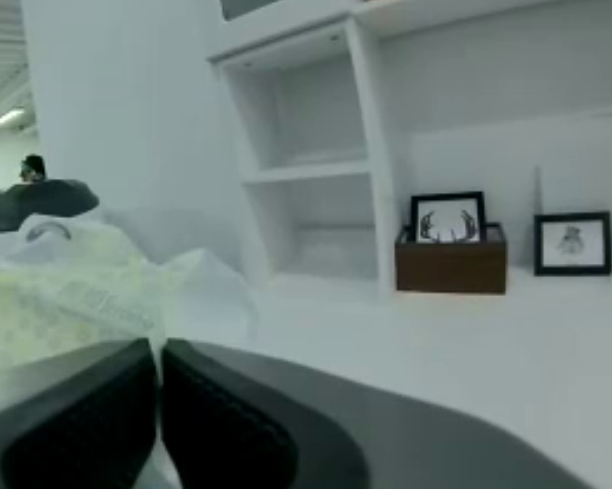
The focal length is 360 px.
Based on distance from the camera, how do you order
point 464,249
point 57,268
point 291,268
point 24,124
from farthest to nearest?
point 24,124
point 291,268
point 464,249
point 57,268

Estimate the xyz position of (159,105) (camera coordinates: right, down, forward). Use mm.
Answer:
(-462, -458, 1042)

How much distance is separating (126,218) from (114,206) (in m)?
0.083

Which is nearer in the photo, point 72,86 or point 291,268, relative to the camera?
point 291,268

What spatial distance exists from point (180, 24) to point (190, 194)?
551 millimetres

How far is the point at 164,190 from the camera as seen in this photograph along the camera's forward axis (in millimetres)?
1143

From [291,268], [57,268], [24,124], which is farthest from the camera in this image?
[24,124]

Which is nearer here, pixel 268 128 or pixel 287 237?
pixel 268 128

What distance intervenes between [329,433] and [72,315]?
8.9 centimetres

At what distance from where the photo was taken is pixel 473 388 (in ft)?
1.545

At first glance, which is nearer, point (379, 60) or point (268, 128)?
point (379, 60)

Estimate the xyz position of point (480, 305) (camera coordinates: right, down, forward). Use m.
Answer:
(0.305, 0.110, 0.653)

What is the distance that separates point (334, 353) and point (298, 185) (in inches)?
19.09

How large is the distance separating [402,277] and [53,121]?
1.598m

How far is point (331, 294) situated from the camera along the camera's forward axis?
0.756m

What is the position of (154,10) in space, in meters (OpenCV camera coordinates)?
(-0.446, -0.762, 0.926)

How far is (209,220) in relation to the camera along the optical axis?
1.099 metres

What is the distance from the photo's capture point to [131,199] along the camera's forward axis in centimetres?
122.8

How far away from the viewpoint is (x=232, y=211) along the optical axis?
1.048 metres

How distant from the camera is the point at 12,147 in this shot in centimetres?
403.7

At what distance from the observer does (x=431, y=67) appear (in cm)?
74.5

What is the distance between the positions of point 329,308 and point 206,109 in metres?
0.665

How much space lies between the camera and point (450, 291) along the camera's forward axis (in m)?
0.712
